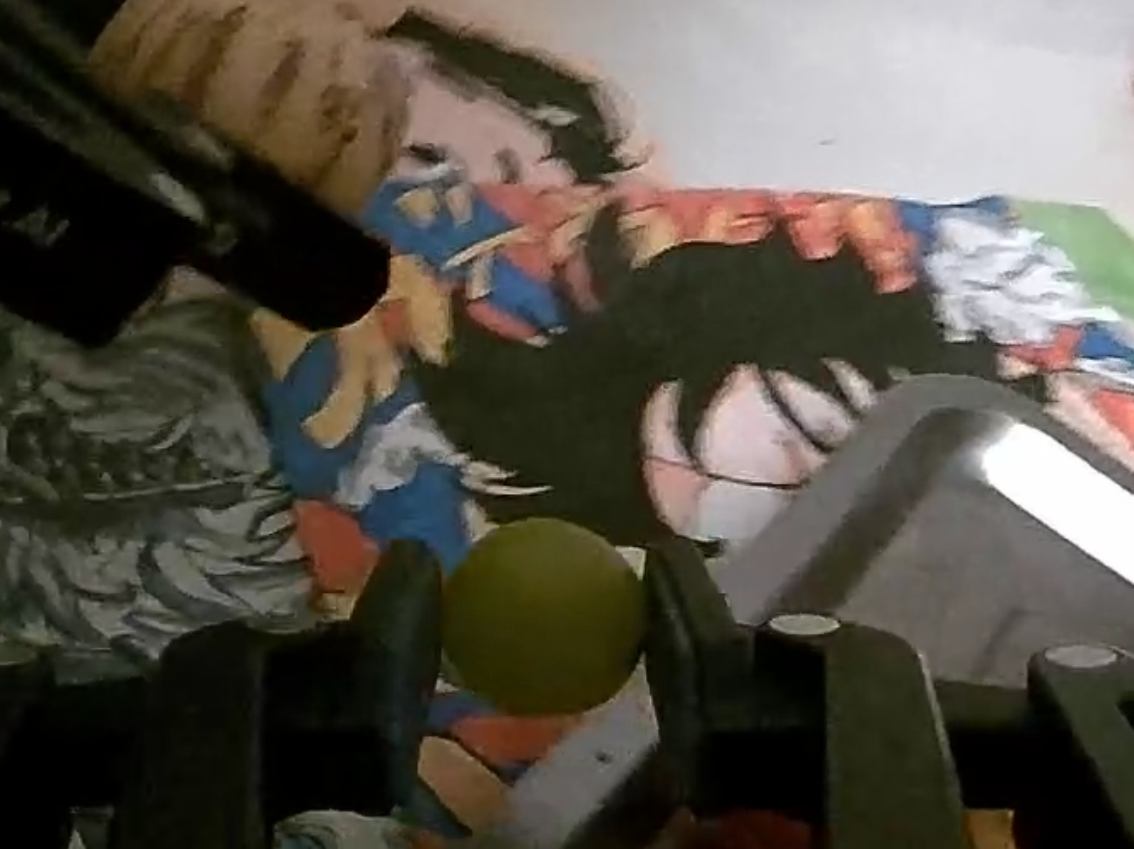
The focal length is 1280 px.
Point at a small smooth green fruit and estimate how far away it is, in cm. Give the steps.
Location: (541, 604)
Edges: (543, 519), (543, 715)
Size in pixels = 715 - 519 = 196 px
True size: about 2.2 cm
Depth = focal length * true size / size in pixels = 1280 * 2.2 / 196 = 14.4 cm
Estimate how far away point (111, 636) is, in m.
0.181
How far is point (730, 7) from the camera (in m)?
0.435
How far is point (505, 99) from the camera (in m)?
0.340
